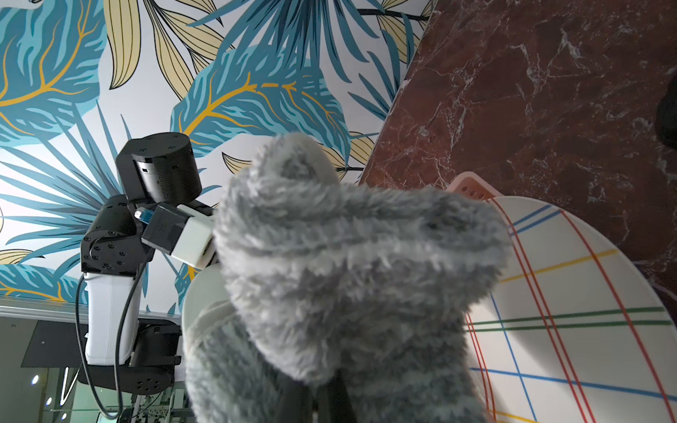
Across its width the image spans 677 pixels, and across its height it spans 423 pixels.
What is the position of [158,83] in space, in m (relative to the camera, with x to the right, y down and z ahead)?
(-0.371, -0.245, 0.544)

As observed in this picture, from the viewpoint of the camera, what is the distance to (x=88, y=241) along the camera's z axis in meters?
0.274

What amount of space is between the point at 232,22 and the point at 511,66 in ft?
1.682

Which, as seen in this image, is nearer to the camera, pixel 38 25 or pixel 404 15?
pixel 38 25

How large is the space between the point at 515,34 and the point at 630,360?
0.424m

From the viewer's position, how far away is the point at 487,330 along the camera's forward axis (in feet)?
1.194

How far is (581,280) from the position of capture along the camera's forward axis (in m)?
0.256

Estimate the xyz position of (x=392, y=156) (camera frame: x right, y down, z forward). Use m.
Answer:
(0.118, -0.116, 0.645)

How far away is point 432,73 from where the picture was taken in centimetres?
59.6

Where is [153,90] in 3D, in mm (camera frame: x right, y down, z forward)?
(-383, -232, 546)

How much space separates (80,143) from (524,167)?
0.790 metres

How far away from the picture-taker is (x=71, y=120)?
509 mm

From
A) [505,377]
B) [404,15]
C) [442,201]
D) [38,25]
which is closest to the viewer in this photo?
[442,201]

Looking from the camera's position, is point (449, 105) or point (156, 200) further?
point (449, 105)

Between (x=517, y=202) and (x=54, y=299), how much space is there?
965 mm

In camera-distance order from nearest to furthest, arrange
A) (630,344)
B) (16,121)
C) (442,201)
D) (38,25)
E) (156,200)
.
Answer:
(442,201)
(630,344)
(156,200)
(38,25)
(16,121)

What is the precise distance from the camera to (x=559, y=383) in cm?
28.2

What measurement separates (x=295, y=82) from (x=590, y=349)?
636 mm

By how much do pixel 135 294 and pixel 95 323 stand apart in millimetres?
70

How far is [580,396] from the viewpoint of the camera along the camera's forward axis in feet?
0.869

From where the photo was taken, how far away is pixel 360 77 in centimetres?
70.8

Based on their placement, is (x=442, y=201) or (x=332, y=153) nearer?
(x=442, y=201)

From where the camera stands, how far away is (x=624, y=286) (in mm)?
226
